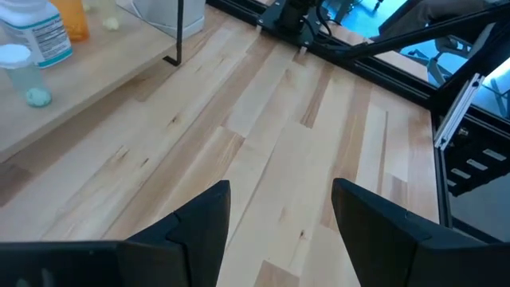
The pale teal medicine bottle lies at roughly 23 centimeters from the camera.
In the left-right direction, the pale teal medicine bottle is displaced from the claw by 23 centimeters left.
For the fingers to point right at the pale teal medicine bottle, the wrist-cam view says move up.
